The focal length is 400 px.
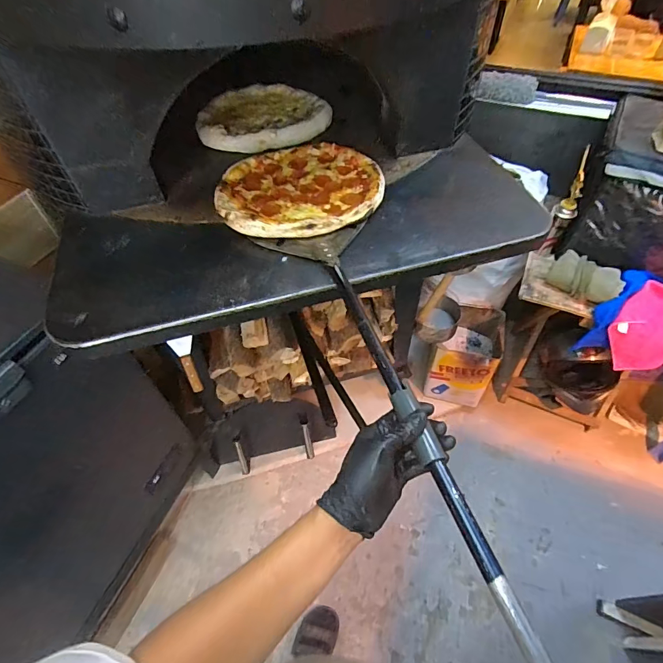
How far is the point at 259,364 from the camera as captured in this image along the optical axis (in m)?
1.239

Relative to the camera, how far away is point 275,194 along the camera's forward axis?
707 millimetres

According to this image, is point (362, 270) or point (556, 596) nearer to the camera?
point (362, 270)

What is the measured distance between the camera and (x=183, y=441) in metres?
1.277

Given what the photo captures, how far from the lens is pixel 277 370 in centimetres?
134.6

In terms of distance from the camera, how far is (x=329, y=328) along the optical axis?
1348 mm

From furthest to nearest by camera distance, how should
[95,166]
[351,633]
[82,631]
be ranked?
[351,633], [82,631], [95,166]

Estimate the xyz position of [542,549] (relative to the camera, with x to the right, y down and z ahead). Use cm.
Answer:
(72.5, 75.0, 137.8)

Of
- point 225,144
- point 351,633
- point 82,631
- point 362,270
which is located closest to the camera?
point 362,270

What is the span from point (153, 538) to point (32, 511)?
0.521 meters

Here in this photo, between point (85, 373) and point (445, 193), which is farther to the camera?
point (85, 373)

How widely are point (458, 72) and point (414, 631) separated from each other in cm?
151.3

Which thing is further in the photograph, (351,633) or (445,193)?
(351,633)

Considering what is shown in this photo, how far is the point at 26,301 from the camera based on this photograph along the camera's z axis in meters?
1.241

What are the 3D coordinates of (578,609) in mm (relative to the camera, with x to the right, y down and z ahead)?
(788, 888, 1279)

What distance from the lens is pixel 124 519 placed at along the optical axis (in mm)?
1157

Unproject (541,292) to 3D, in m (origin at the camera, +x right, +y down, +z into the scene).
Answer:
(0.630, -0.117, 1.204)

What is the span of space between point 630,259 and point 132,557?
66.59 inches

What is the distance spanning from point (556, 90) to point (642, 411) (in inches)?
49.63

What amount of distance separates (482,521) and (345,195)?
4.102ft

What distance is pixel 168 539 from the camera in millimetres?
1384

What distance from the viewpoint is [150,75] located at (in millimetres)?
646

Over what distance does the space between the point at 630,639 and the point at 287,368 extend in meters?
1.328
